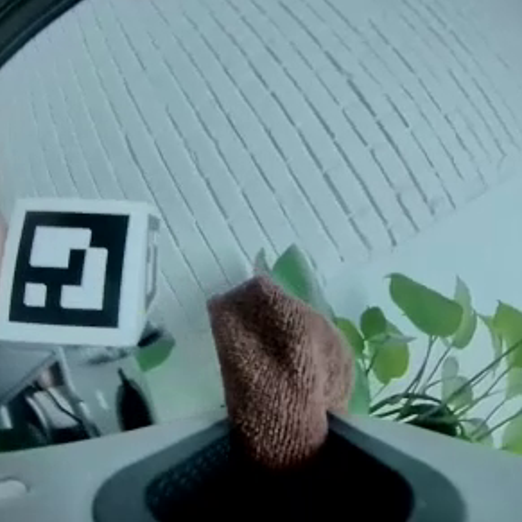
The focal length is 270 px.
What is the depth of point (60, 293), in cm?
9.4
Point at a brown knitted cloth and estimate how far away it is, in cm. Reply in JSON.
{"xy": [280, 361], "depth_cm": 9.0}
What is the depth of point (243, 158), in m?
0.603
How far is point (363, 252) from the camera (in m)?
0.604
